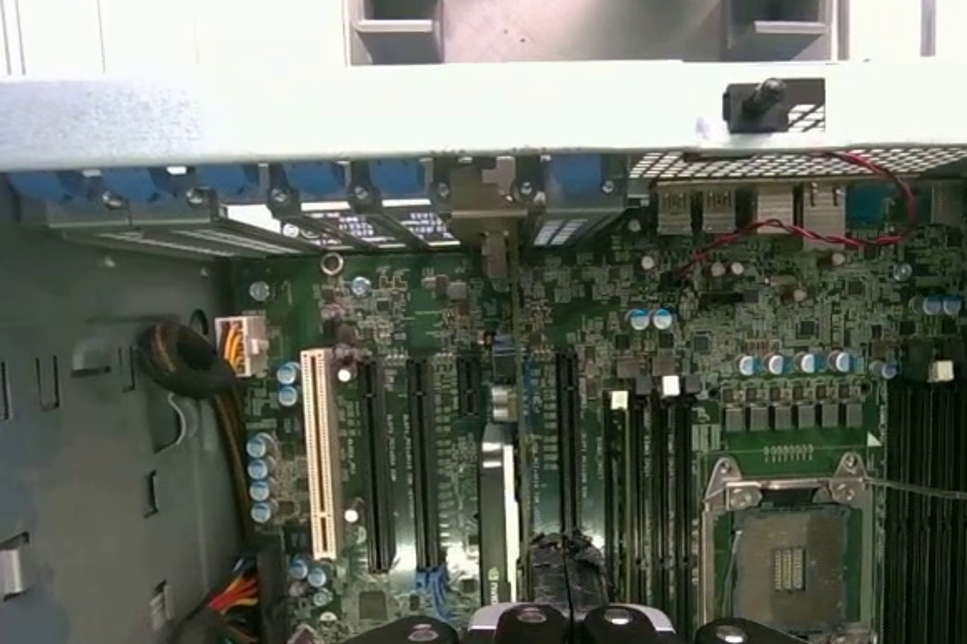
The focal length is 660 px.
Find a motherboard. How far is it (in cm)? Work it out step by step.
Location: (668, 406)
Endpoints: (247, 423), (889, 423)
Apparent size = 889 - 247 = 642 px
True size ≈ 27.5 cm
Distance from the camera = focal length × true size / apparent size = 660 × 27.5 / 642 = 28.3 cm
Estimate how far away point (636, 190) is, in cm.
24.1
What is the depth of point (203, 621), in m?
0.23
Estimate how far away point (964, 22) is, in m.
0.29
